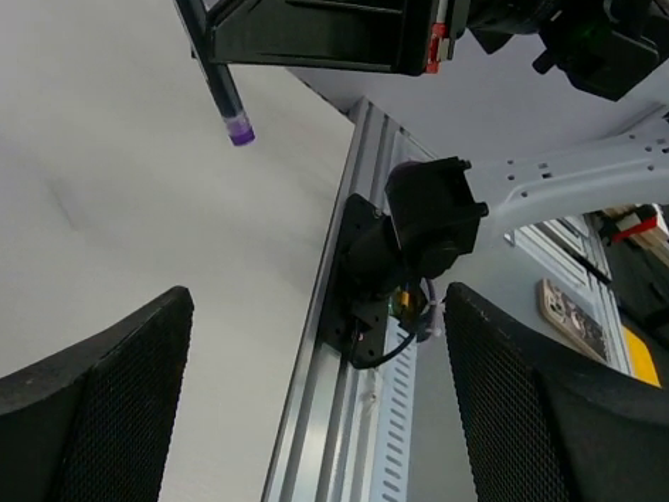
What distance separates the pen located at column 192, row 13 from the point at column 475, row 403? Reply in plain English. Straight line: 14.9 cm.
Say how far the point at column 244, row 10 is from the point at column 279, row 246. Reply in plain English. It's about 34.5 cm.
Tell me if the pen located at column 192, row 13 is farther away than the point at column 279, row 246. Nope.
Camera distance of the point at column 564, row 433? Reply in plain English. That's 7.7 cm.
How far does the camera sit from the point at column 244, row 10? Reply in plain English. 19.0 cm, roughly.
